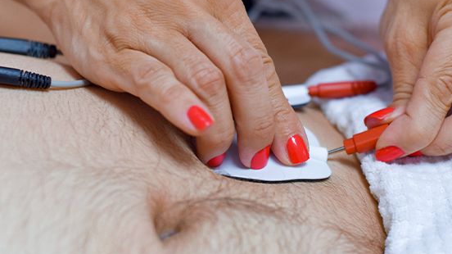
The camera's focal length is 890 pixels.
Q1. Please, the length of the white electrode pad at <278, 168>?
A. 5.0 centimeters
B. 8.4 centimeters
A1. A

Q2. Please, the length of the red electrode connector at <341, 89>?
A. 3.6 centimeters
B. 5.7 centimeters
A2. A

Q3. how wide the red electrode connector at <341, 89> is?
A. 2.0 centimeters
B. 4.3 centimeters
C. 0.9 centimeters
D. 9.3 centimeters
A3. C

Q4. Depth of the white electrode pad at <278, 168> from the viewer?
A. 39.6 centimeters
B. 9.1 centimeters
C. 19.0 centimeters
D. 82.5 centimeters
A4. A

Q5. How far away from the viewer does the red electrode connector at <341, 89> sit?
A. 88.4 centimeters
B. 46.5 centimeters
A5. B

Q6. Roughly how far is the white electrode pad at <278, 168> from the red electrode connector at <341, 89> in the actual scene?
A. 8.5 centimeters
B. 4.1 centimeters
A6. A

